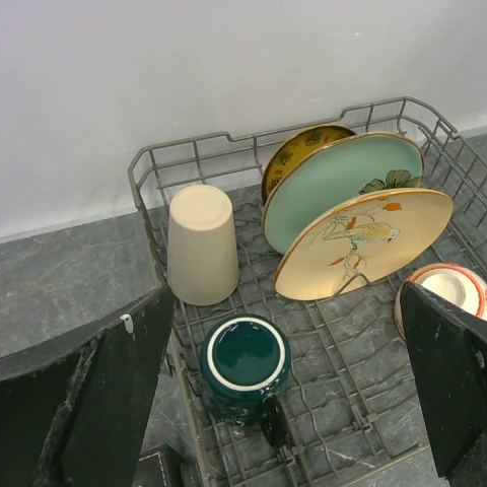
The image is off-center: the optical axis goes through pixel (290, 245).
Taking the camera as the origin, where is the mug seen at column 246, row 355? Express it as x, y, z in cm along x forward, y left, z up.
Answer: [35.5, 4.0, -9.9]
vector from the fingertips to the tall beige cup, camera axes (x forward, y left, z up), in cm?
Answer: [25.2, 8.8, 0.7]
